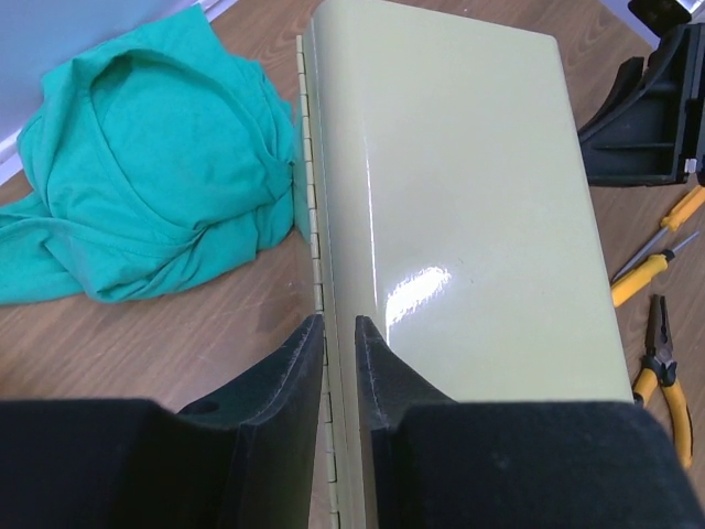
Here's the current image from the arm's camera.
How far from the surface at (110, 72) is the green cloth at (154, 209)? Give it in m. 0.124 metres
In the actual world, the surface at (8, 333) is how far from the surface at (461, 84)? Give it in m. 0.365 metres
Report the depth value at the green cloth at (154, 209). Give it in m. 0.318 metres
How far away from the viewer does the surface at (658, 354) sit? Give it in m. 0.413 metres
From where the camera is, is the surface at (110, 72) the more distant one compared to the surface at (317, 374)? yes
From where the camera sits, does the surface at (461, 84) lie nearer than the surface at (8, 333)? yes
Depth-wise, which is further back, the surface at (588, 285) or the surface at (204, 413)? the surface at (588, 285)
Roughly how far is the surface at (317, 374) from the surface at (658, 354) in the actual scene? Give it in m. 0.419 metres
